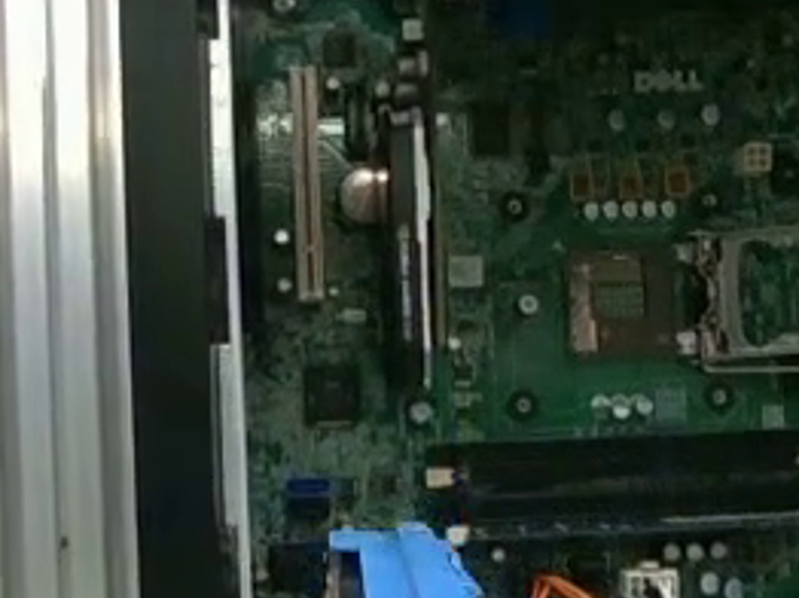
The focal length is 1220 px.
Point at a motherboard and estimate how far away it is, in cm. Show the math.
Position in the image: (559, 276)
Edges: (551, 39), (569, 572)
Apparent size = √((569 - 551)² + (572 - 39)²) = 533 px
Physical size ≈ 20.0 cm
Distance from the camera = focal length · physical size / apparent size = 1220 · 20.0 / 533 = 45.8 cm
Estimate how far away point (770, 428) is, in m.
0.455
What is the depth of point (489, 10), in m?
0.451
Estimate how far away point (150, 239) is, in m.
0.293
